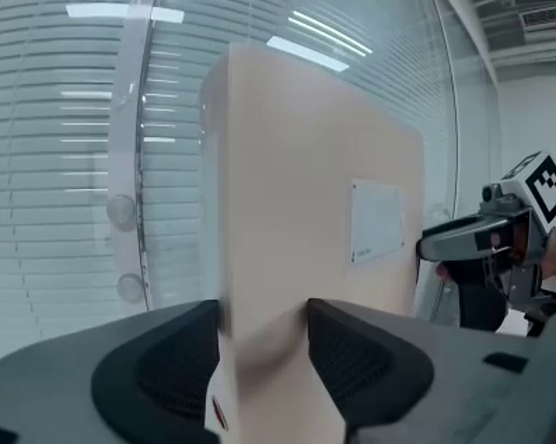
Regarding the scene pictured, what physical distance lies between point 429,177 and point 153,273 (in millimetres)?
811

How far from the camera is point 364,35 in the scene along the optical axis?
1.280 feet

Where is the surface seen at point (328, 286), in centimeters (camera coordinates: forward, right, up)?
(11.7, 2.8, -3.7)

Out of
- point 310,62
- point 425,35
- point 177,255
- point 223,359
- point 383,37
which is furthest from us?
point 425,35

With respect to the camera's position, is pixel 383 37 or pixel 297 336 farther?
pixel 383 37

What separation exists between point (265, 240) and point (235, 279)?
0.87 inches

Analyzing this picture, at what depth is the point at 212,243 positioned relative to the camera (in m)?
0.097

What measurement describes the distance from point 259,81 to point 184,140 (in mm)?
214

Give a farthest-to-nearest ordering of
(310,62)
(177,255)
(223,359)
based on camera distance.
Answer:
1. (310,62)
2. (177,255)
3. (223,359)

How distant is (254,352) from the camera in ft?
0.336

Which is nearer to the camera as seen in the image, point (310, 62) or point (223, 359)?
point (223, 359)

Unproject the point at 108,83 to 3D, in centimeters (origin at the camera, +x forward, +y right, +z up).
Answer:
(18.4, -21.2, 16.9)

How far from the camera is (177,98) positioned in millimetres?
241

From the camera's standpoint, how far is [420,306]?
2.646 feet

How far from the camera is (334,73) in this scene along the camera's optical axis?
1.191 feet

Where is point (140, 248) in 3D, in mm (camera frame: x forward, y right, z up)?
(237, -172, -37)

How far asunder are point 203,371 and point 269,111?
129mm

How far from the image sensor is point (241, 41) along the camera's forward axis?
26.3cm

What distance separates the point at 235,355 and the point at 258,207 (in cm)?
7.5

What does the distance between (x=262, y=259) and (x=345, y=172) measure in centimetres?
6.6

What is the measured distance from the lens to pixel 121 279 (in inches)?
8.68

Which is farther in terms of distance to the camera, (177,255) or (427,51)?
(427,51)

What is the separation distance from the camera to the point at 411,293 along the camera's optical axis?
180 mm
